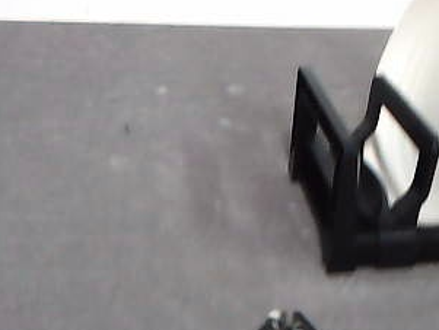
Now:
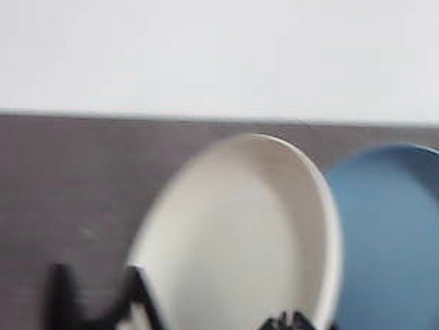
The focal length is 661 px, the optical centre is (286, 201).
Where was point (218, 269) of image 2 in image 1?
out of view
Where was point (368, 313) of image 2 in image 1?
out of view
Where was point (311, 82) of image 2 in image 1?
out of view
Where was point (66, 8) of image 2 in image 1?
out of view
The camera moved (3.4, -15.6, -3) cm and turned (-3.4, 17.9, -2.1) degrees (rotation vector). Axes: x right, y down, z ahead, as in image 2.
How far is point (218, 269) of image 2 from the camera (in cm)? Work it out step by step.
Match in image 1: out of view, so can't triangulate
Depth by eye: about 46.9 cm
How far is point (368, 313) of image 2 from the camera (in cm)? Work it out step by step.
Match in image 1: out of view, so can't triangulate
Depth by eye: about 50.0 cm
